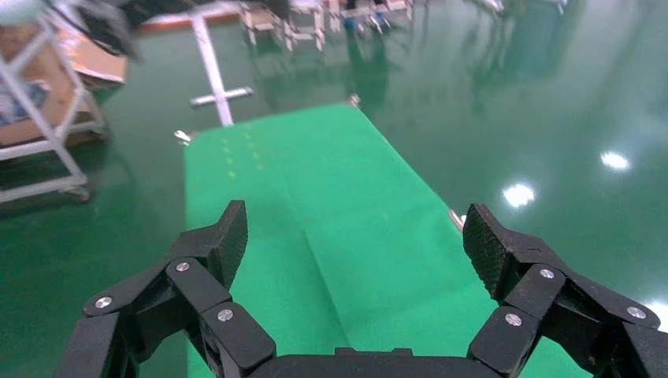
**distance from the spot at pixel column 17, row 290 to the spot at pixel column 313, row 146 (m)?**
1.39 meters

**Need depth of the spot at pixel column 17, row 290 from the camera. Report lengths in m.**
1.38 meters

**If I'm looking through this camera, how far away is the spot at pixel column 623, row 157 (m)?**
1.71 meters

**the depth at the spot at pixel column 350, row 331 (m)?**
0.58 meters

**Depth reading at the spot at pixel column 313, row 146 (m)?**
1.00 meters

